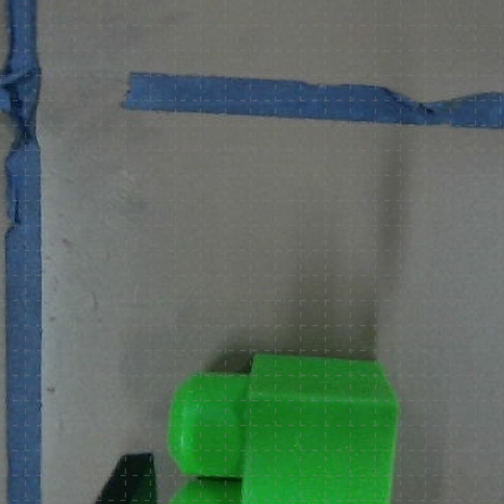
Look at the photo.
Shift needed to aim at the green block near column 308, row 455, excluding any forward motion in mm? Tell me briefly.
9 mm to the left and 5 mm up, roughly.
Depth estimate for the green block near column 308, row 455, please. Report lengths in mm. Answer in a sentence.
I'd say 155 mm.
